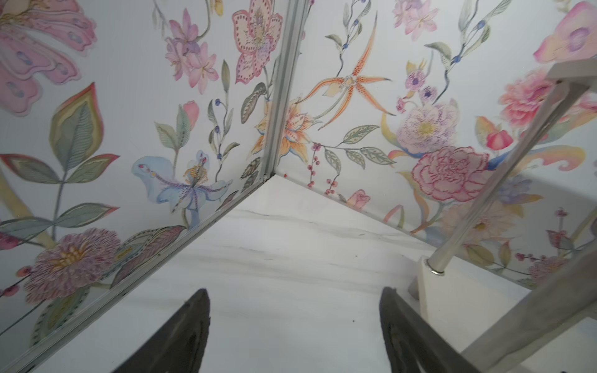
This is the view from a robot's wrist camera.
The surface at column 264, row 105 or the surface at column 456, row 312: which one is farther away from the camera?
The surface at column 264, row 105.
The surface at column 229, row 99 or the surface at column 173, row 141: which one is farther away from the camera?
The surface at column 229, row 99.
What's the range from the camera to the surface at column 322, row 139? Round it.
Around 57 centimeters.
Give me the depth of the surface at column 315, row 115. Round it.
Around 56 centimeters.
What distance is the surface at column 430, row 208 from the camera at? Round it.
Around 53 centimeters.
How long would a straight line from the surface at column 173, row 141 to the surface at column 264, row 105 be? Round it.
Around 25 centimeters.
